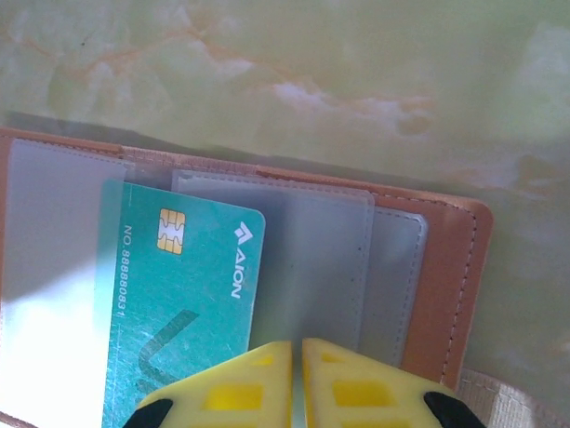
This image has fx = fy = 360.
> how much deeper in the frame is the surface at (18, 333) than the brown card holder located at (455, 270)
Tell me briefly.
My estimate is 4.4 centimetres.
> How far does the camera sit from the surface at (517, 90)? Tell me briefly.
Its depth is about 8.2 centimetres.
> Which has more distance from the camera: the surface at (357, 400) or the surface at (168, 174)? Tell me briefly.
The surface at (168, 174).
